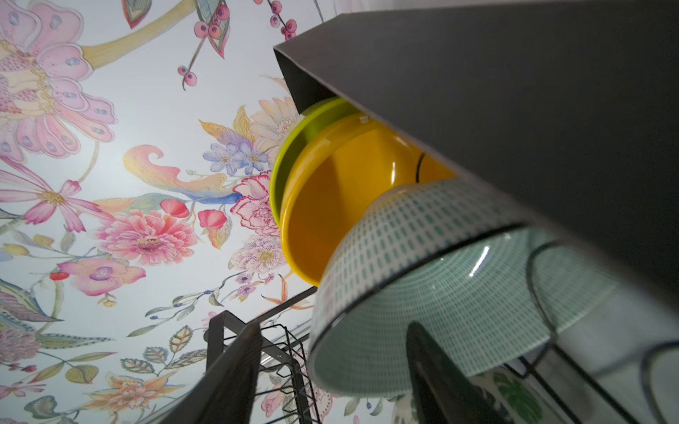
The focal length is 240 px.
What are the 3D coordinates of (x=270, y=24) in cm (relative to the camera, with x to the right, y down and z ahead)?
(-6.4, -17.5, 25.0)

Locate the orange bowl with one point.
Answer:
(331, 220)

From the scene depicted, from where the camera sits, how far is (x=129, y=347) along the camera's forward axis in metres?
0.480

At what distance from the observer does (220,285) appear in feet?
1.561

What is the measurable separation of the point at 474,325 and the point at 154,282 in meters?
0.474

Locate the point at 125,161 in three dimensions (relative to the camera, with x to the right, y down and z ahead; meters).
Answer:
(-0.242, -0.045, 0.279)

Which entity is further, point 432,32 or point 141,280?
point 141,280

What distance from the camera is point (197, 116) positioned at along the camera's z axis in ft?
0.920

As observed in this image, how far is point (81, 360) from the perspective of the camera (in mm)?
449

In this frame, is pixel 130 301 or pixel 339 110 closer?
pixel 339 110

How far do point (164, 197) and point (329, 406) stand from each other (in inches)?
24.17

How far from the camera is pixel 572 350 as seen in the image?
0.331 ft

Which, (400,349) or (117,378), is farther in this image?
(117,378)

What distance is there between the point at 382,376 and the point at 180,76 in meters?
0.306

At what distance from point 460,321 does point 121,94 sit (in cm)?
34.6

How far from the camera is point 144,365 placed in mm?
537

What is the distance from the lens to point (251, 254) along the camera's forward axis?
1.499 feet

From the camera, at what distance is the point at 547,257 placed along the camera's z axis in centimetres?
9.0
